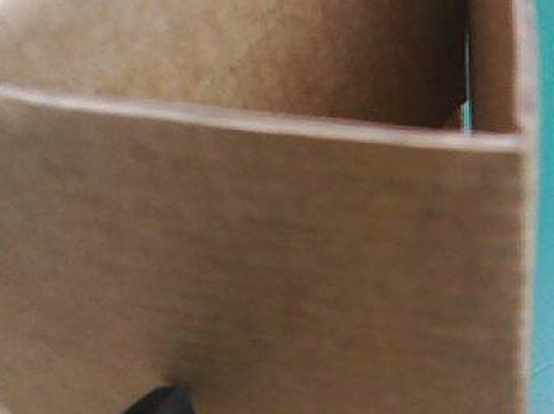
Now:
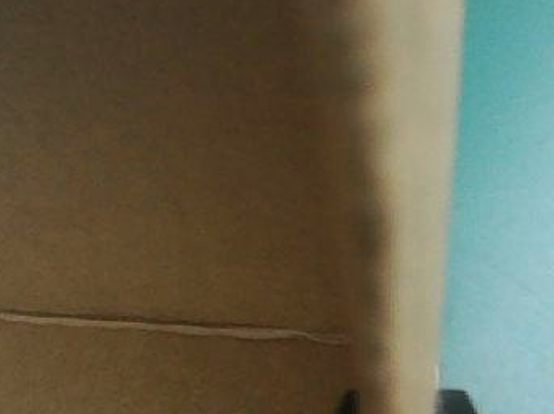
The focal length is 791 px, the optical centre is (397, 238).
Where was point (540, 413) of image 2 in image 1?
out of view
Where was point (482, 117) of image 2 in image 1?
[542, 50]
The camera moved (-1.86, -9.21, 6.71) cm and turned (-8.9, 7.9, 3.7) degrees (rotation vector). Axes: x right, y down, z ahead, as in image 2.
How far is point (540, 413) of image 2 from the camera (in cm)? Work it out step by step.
Same point in image 1: out of view, so can't triangulate
Estimated depth ≈ 21.4 cm
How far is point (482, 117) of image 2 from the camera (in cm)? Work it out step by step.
Same point in image 1: (542, 50)
Lens distortion: small
With the camera's turn undone = (542, 50) rotated by (8.9, -7.9, -3.7) degrees = (419, -88)
Disparity in y = -88 - 117 = -205 px
Pixels from centre = -88 - 238 = -326 px
Depth = (focal length · move down - pixels from centre · move ahead) / disparity = (791 · (-9.21) - (-326) · 6.71) / (-205) = (-7285.11 - (-2187.46)) / (-205) = -5097.65 / (-205) = 24.9 cm
